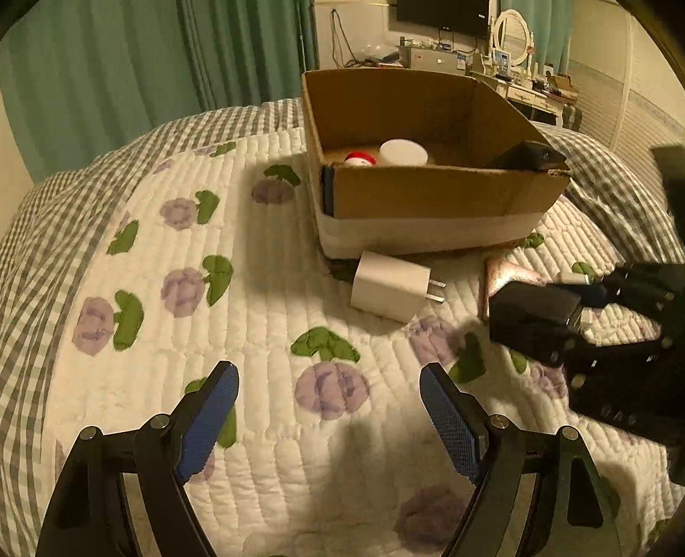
Where in the image do you see the white charger, and how far from the camera (in centimeters)?
<390, 289>, 18.4 cm
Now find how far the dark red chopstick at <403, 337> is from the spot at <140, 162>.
dark red chopstick not visible
Tell me the distance from the viewpoint to the spot at <362, 79>.
24.6 cm
The spot at <447, 244> and the spot at <553, 349>: which one is nearer to the camera?
the spot at <553, 349>
Can the camera see the cardboard box right now? True or false?
true
Is the distance from the camera to the spot at <254, 175> greater than the distance to the white floral quilt at <257, 326>? True or false?
true
